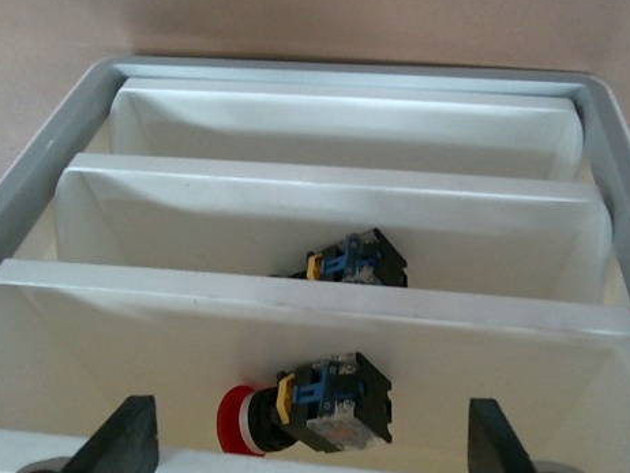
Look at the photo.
is the spot at (55, 186) further away than 0.14 m from cam
(yes/no)
Answer:
Yes
From where the camera is, is the stacked white drawers seen at (314, 304) the more distant one compared to the red-capped button seen at (300, 402)? (yes/no)
Answer:
No
How far away does the spot at (606, 412) sit from the point where this was shot? Use a full sentence.
Answer:
The spot at (606, 412) lies at roughly 0.197 m from the camera.
Give the depth of the spot at (239, 146) relative to the camera. Tell me briefly.
Answer:
The camera depth at the spot at (239, 146) is 0.321 m.
Measure the straight-line distance from the red-capped button seen at (300, 402) to the spot at (139, 419). Use a full sentence.
Answer:
Going straight from the red-capped button seen at (300, 402) to the spot at (139, 419) covers 0.104 m.
Estimate the distance that separates the spot at (55, 186) and the stacked white drawers seen at (314, 304). Use a full sentence.
Answer:
The stacked white drawers seen at (314, 304) lie at a distance from the spot at (55, 186) of about 0.145 m.
What distance separates the spot at (457, 111) from the camera? Use a full sentence.
Answer:
From the lens, the spot at (457, 111) is about 0.278 m away.
Ranking the spot at (139, 419) and the spot at (302, 82) by distance from the camera, which comes out farther? Use a full sentence.
Answer:
Looking at the spot at (139, 419) and the spot at (302, 82), the one further back is the spot at (302, 82).
